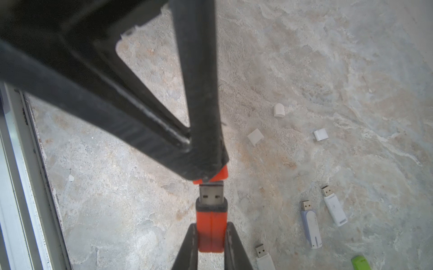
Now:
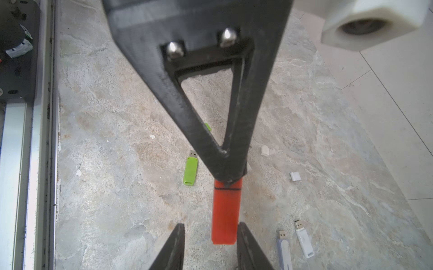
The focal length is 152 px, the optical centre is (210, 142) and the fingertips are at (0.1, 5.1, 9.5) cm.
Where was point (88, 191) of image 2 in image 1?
[85, 195]
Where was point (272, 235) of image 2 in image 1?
[295, 208]
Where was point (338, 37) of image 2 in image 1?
out of view
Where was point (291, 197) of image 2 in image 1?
[316, 161]
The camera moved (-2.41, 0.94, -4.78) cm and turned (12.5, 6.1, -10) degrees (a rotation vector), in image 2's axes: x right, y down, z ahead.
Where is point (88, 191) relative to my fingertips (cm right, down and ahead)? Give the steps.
In image 1: (85, 195)
Lens distortion: small
With the camera's turn undone = (85, 195) rotated by (-12.5, -6.1, 10) degrees = (28, 214)
Shift in x = 28 - 88 = -60 px
Pixels from centre = 28 - 210 = -182 px
Depth = (focal length × move right - pixels from centre × move ahead) / shift = (152 × (-2.41) - (-182) × (-4.78)) / (-60) = (-366.32 - 869.96) / (-60) = -1236.28 / (-60) = 20.6 cm
Right of the camera ≈ -16.5 cm
Down from the camera ≈ 6.2 cm
Offset = (right, down, depth) - fingertips = (-16.5, 6.2, 20.6) - (0.1, 5.1, 9.5) = (-16.6, 1.1, 11.1) cm
Between the fingers? no
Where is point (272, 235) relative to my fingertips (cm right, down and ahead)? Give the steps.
In image 1: (295, 208)
Lens distortion: small, but non-square pixels can throw off triangulation
Depth ≈ 25.9 cm
Right of the camera ≈ 10.6 cm
Down from the camera ≈ 14.9 cm
Offset = (right, down, depth) - fingertips = (10.6, 14.9, 25.9) - (0.1, 5.1, 9.5) = (10.5, 9.8, 16.4) cm
Between the fingers? no
